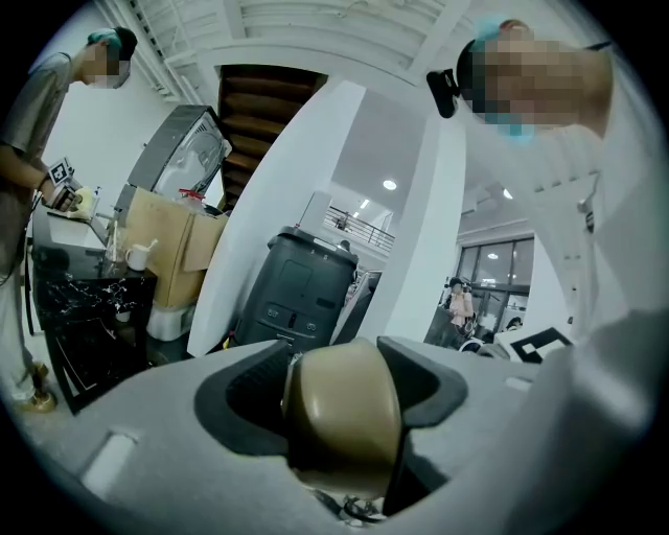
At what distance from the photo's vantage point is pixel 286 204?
4.124 feet

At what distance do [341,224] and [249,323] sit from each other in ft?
17.028

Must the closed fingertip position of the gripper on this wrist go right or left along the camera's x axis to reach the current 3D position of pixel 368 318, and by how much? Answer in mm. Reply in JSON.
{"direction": "right", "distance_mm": 166}

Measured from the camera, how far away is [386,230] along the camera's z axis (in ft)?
18.647

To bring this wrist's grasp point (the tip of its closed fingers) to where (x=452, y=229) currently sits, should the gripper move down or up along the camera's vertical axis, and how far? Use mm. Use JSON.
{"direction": "up", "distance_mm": 223}

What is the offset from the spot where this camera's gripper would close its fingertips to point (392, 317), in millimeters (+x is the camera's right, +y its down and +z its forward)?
(223, 153, 475)

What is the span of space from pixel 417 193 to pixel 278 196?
875 millimetres

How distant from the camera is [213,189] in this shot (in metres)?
2.076

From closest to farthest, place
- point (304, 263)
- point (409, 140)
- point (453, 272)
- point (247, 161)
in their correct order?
1. point (304, 263)
2. point (247, 161)
3. point (409, 140)
4. point (453, 272)

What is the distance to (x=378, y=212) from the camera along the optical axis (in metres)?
5.753

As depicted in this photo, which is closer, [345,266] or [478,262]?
[345,266]

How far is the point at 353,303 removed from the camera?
1288 millimetres

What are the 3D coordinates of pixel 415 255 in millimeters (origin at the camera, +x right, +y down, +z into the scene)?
(335, -40, 606)

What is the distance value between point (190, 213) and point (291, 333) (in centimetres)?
78.2

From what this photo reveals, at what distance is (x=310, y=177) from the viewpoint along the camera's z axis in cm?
160.0

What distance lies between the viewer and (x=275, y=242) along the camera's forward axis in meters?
0.896

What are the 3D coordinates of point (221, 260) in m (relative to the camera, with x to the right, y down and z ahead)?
(-0.580, -0.023, 0.711)

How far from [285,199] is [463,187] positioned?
1.206 m

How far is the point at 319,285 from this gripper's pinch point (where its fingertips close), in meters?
0.788

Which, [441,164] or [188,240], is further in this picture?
[441,164]

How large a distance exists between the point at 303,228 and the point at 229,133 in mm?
1769

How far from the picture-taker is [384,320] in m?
0.615

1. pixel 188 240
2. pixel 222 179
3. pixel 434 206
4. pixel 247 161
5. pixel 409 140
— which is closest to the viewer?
pixel 188 240

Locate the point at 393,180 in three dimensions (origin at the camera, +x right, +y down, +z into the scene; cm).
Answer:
(207.2, -296.3, 491.6)

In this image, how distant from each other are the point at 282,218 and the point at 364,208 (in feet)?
16.332

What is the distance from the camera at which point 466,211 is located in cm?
442.7

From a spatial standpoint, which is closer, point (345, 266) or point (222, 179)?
point (345, 266)
